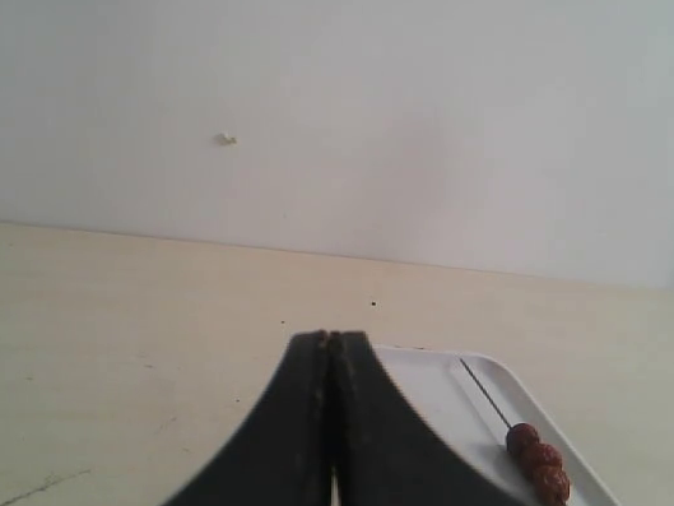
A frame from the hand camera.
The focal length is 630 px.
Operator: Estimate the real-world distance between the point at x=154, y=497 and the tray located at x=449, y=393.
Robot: Just about 27.3 centimeters.
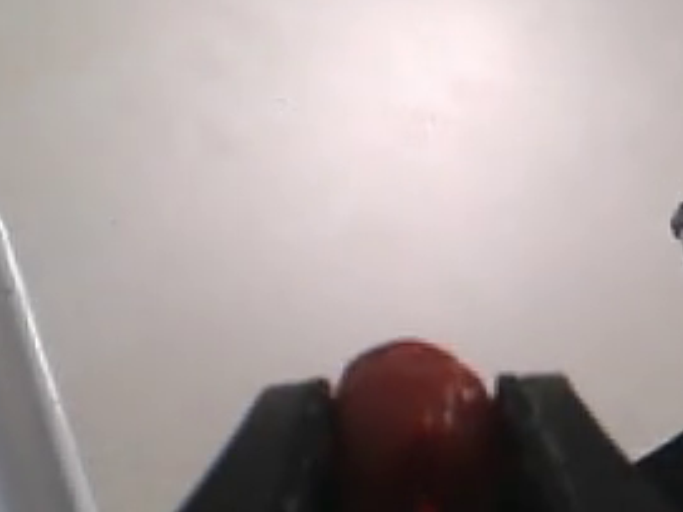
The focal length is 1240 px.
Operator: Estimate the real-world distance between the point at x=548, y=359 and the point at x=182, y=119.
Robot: Just about 23.6 centimeters.
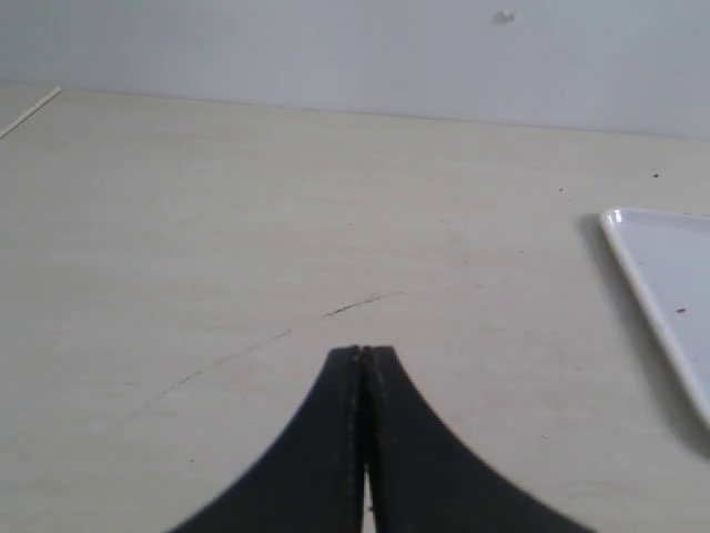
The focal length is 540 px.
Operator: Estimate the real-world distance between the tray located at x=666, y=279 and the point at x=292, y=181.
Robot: Just about 33.5 centimeters.
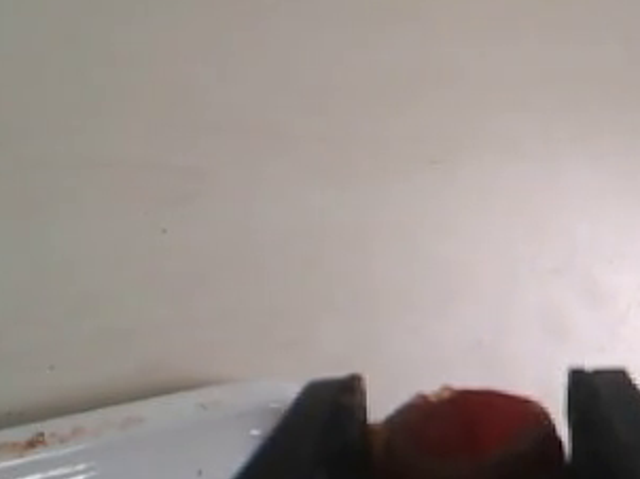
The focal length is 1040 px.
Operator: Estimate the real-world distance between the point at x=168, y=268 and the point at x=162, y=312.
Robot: Just about 1.2 centimeters.
